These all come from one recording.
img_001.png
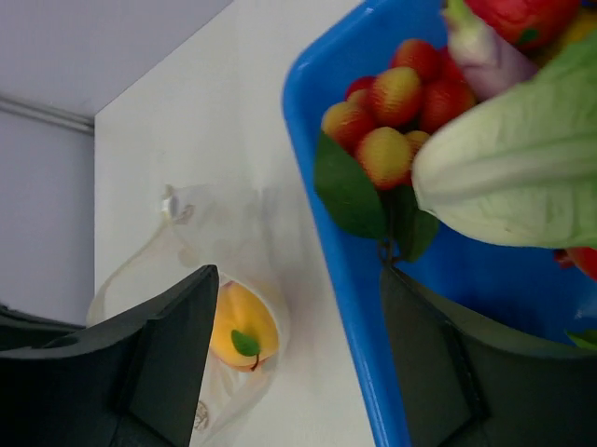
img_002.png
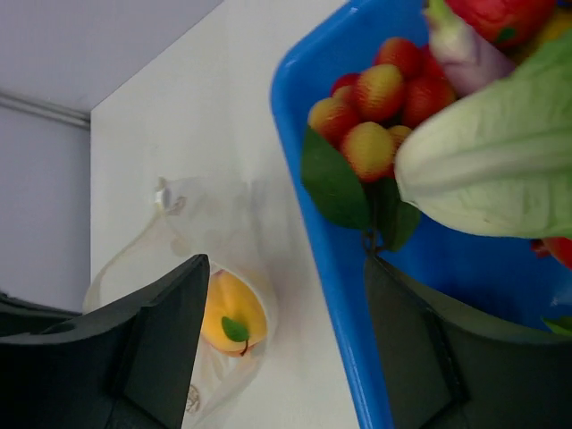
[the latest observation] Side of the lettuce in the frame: right.
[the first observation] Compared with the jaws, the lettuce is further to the right in the image.
